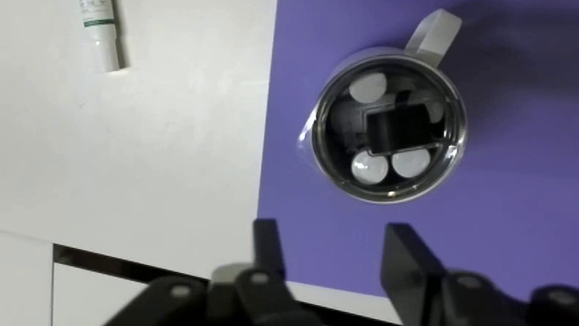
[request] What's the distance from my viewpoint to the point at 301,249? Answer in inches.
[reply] Approximately 17.2 in.
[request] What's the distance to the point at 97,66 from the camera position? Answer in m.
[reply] Approximately 0.416 m.
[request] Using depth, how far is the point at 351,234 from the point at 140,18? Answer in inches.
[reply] Approximately 9.2 in.
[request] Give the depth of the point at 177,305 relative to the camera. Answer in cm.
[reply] Approximately 11.0 cm.
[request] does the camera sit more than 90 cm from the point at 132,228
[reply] Nope.
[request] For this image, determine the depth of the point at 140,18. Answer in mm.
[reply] Approximately 403 mm.
